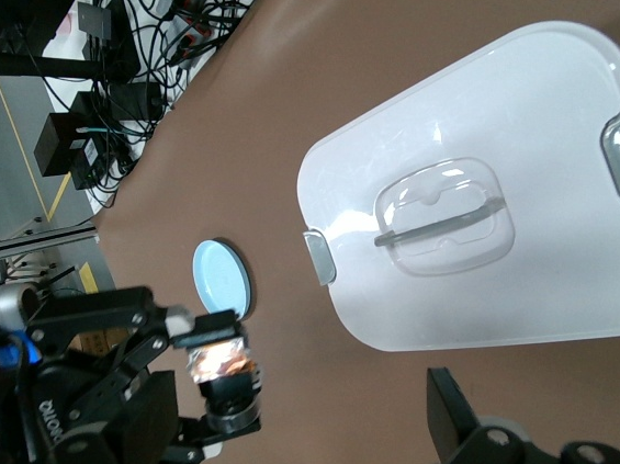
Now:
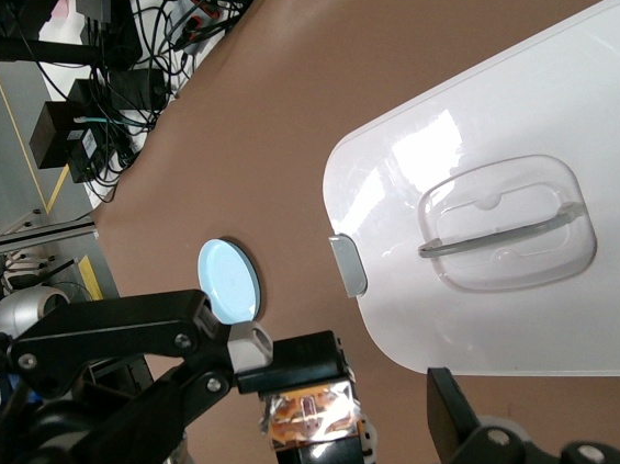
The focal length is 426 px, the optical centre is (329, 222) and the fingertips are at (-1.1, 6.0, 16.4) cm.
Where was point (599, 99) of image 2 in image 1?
[511, 112]
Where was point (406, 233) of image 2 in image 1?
[366, 226]
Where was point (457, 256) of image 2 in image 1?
[406, 244]
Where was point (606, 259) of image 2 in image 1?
[522, 244]
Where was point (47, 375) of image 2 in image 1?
[51, 343]
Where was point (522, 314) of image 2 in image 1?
[461, 293]
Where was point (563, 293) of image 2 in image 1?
[491, 274]
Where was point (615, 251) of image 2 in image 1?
[528, 237]
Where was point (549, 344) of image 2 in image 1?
[482, 319]
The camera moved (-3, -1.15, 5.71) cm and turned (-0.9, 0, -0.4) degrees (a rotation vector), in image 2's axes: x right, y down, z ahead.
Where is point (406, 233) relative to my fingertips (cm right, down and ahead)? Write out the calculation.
In image 1: (366, 226)
Lens distortion: small
Corrected for the turn = (366, 226) rotated by (0.9, 0, 0.4) degrees = (366, 220)
Shift in x = 366 - 406 = -40 px
Pixels from centre = 366 - 329 = 37 px
Depth = (focal length * move right - pixels from centre * move ahead) / shift = (426 * (-3) - 37 * 5.71) / (-40) = (-1278 - 211.27) / (-40) = -1489.27 / (-40) = 37.2 cm
Right of the camera = (x - centre x) * depth / focal length = (406 - 329) * 37.2 / 426 = 6.7 cm
Down from the camera = (y - centre y) * depth / focal length = (233 - 222) * 37.2 / 426 = 1.0 cm
From the fingertips = (right, down, depth) - fingertips = (6.7, 1.0, 37.2) - (-1.1, 6.0, 16.4) = (7.8, -5.0, 20.8) cm
Between the fingers? no
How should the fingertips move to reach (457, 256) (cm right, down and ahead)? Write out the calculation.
In image 1: (406, 244)
Lens distortion: small
Corrected for the turn = (406, 244) rotated by (0.9, 0, 0.4) degrees = (406, 238)
Shift in x = 406 - 457 = -51 px
Pixels from centre = 406 - 329 = 77 px
Depth = (focal length * move right - pixels from centre * move ahead) / shift = (426 * (-3) - 77 * 5.71) / (-51) = (-1278 - 439.67) / (-51) = -1717.67 / (-51) = 33.7 cm
Right of the camera = (x - centre x) * depth / focal length = (457 - 329) * 33.7 / 426 = 10.1 cm
Down from the camera = (y - centre y) * depth / focal length = (256 - 222) * 33.7 / 426 = 2.7 cm
From the fingertips = (right, down, depth) - fingertips = (10.1, 2.7, 33.7) - (-1.1, 6.0, 16.4) = (11.2, -3.3, 17.3) cm
Between the fingers? no
